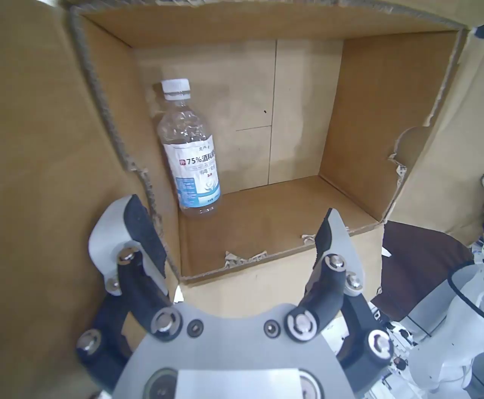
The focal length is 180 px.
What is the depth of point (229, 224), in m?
0.261
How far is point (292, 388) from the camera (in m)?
0.044
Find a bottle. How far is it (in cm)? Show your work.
Location: (185, 140)
Edges: (168, 80), (208, 212)
Size in the image = √((208 − 168)² + (212 − 80)²) = 138 px
Physical size ≈ 17.1 cm
Distance from the camera = focal length × physical size ÷ size in the image = 180 × 17.1 ÷ 138 = 22.3 cm
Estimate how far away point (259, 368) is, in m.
0.048
